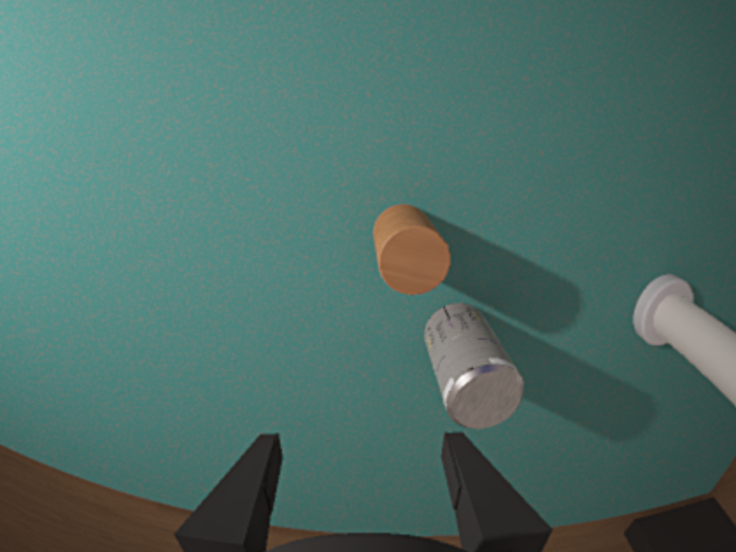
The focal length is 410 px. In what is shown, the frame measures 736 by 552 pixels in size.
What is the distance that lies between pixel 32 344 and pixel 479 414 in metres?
0.549

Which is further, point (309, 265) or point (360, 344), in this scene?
point (360, 344)

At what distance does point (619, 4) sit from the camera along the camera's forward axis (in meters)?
0.299

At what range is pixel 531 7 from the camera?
0.305 metres

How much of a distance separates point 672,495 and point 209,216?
94.0cm

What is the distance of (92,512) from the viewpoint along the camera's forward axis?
5.342 feet

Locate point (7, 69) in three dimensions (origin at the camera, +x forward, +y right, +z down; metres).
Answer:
(0.295, -0.410, -0.229)

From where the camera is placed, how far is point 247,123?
1.117 feet

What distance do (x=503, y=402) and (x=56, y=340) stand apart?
0.516m

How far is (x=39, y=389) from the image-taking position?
0.444m

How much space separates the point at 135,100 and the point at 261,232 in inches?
7.21

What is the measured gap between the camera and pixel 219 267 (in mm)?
388

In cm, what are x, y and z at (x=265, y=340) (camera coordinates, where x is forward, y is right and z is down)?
(41.8, -10.7, 6.8)

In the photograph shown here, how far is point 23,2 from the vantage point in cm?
26.9

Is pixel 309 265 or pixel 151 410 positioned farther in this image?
pixel 151 410

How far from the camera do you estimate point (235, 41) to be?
1.025 feet
